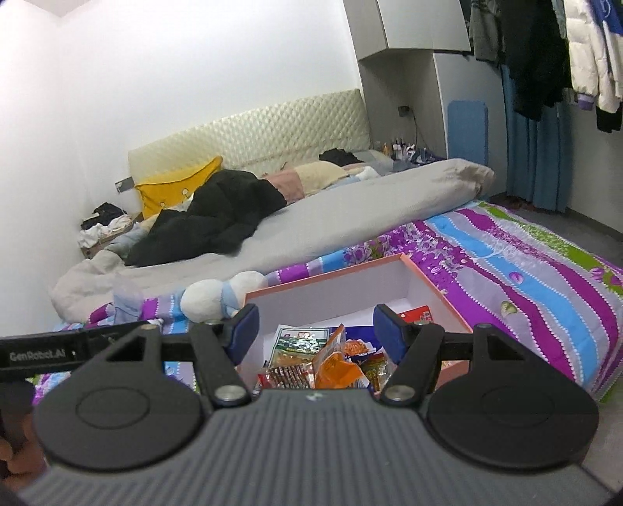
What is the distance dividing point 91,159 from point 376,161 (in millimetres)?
2164

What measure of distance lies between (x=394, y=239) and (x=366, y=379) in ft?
1.66

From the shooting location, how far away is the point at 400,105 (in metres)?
2.09

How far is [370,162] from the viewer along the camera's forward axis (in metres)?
1.61

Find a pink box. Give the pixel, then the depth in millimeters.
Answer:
(331, 278), 576 millimeters

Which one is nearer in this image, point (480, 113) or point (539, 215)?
point (480, 113)

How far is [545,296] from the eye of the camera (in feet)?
1.53

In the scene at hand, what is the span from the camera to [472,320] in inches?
19.13

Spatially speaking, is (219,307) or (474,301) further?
(219,307)

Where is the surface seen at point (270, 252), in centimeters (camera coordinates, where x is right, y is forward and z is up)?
(-13.4, 83.5, -3.5)

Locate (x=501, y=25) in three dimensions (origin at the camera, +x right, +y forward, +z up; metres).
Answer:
(0.917, 0.907, 1.069)

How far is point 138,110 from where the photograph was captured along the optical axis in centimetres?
171.5

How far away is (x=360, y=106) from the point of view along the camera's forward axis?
202.2cm

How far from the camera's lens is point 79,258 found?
1.51 meters

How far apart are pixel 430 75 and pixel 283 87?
3.530 ft

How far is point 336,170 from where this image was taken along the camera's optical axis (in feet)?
4.52

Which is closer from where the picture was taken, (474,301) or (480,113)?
(474,301)

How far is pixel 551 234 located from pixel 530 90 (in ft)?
2.77
